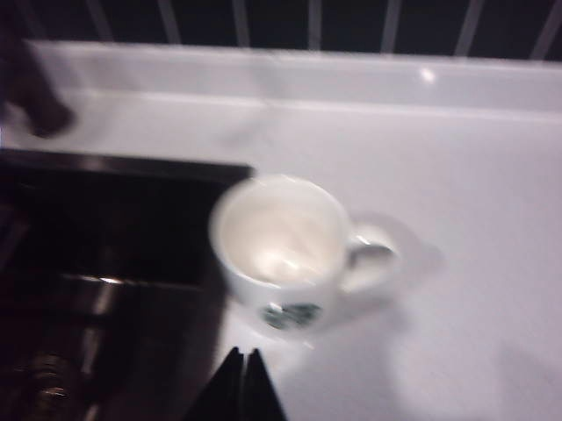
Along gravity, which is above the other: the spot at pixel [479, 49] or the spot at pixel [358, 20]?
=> spot at pixel [358, 20]
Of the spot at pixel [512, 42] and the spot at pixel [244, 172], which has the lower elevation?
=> spot at pixel [244, 172]
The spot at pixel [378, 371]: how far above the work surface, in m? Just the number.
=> 0.000
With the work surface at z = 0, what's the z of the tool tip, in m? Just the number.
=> 0.196
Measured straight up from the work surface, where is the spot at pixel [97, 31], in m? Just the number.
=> 0.072
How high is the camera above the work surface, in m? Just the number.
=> 0.293
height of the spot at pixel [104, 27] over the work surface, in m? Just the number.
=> 0.077
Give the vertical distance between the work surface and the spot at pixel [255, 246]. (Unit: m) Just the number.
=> 0.065
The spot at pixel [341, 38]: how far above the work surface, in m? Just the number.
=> 0.074
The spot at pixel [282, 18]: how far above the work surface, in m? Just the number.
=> 0.093
